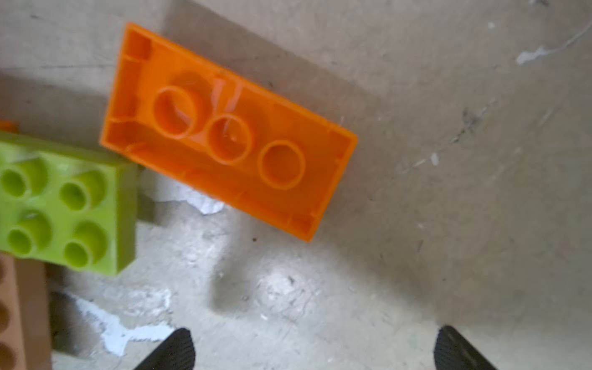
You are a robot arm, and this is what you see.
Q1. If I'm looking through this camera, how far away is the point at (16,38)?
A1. Maybe 9.1 cm.

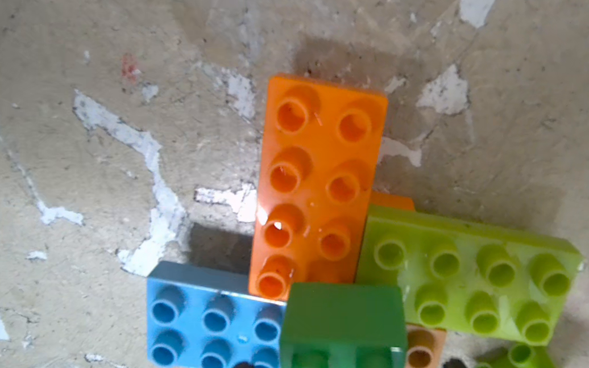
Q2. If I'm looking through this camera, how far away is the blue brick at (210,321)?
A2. Maybe 12.9 cm.

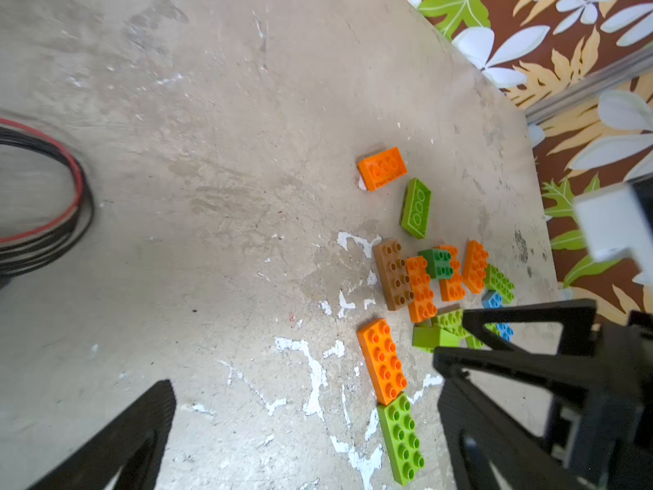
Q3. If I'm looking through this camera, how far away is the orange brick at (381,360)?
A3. Maybe 24.9 cm.

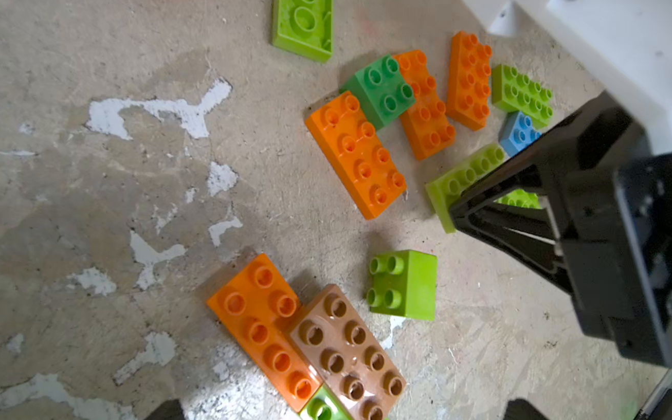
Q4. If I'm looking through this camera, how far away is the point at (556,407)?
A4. Maybe 25.9 cm.

